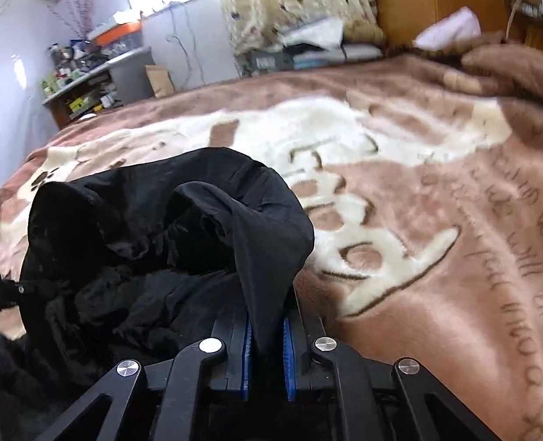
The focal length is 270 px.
- the surface at (374, 213) depth (from camera): 311 mm
- distance from the surface at (201, 36) to the surface at (437, 368): 1857 mm
- 3D dist the surface at (363, 46) to the surface at (341, 31): 136 mm
- the surface at (201, 36) farther than the surface at (356, 192) by: 1033 mm
- the surface at (437, 368)/the surface at (358, 1) closer to camera: The surface at (437, 368)
